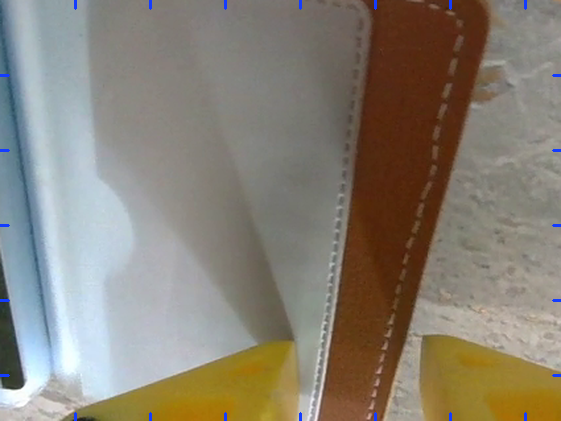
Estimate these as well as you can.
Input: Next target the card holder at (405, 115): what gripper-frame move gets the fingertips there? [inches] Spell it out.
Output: right by zero inches, up by two inches, back by zero inches
